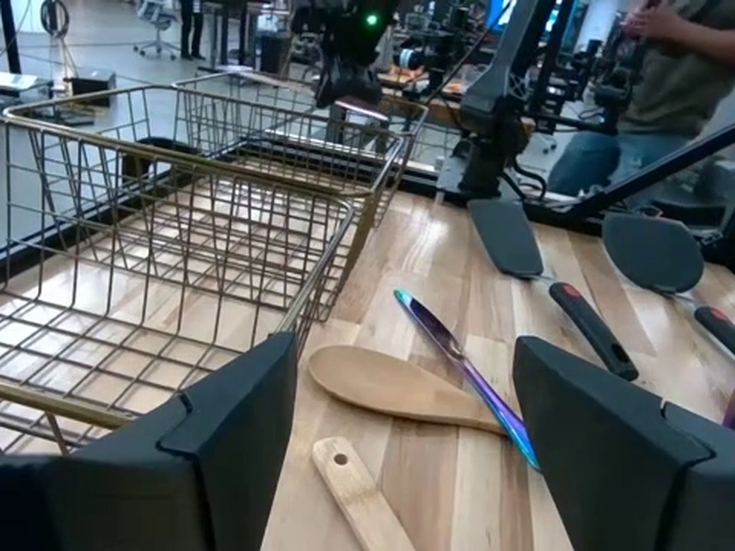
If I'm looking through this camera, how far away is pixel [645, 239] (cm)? 61.4 centimeters
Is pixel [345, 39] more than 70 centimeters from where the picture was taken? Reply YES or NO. NO
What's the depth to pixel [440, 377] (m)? 0.380 meters
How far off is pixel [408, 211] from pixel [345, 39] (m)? 0.243 meters
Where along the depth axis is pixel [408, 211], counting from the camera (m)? 0.697 meters
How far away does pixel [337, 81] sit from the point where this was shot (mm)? 540 millimeters
